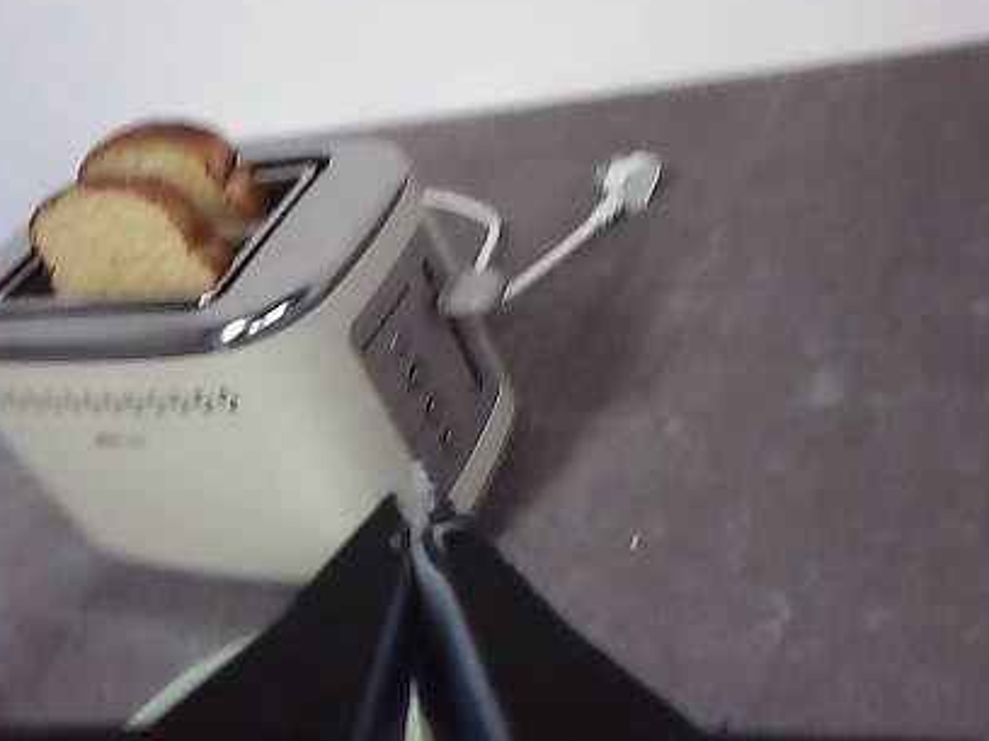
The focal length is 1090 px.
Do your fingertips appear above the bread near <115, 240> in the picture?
no

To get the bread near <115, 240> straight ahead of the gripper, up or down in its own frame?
down

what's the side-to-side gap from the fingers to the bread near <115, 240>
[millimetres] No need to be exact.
135 mm left

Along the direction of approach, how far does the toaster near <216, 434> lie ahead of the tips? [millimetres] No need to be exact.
301 mm

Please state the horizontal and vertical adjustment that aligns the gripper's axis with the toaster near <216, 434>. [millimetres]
85 mm left / 146 mm down

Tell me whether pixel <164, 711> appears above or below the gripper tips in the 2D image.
below

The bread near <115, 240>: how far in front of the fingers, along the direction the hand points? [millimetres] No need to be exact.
355 mm

